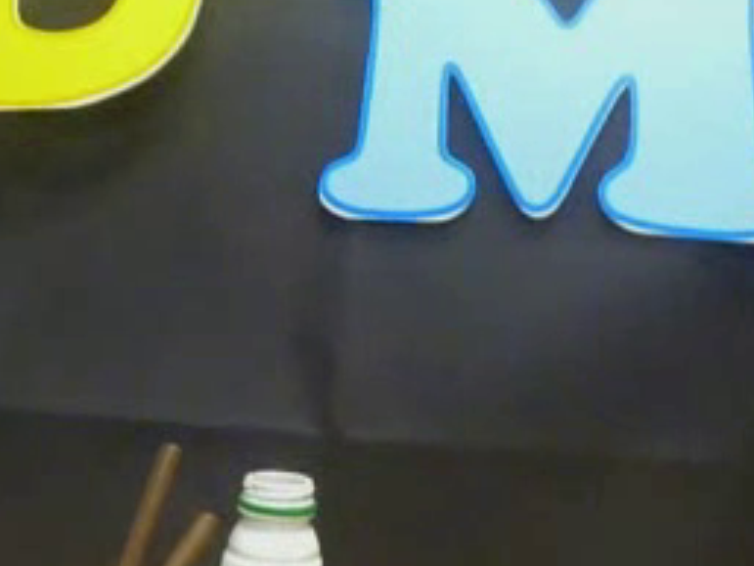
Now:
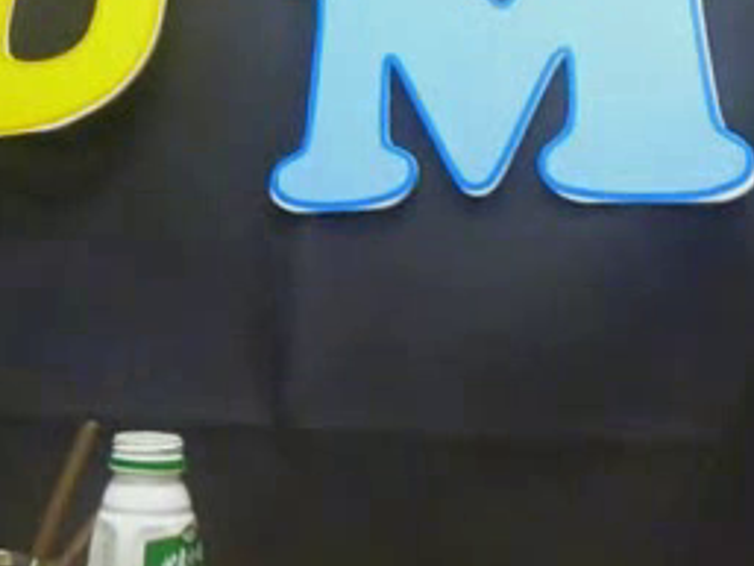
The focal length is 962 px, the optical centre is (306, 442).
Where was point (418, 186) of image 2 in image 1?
[475, 202]
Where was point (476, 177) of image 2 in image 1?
[537, 199]
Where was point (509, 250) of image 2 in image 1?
[562, 274]
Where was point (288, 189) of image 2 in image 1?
[338, 193]
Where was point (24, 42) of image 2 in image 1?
[38, 9]
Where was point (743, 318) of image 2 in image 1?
out of view
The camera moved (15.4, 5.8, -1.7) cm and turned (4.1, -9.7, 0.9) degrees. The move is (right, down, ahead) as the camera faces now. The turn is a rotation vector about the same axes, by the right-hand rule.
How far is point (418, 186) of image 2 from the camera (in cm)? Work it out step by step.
Same point in image 1: (475, 202)
Lens distortion: too large to triangulate
Depth ≈ 68.9 cm
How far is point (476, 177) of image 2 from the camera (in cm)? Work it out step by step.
Same point in image 1: (537, 199)
Lens distortion: too large to triangulate
Depth ≈ 67.0 cm
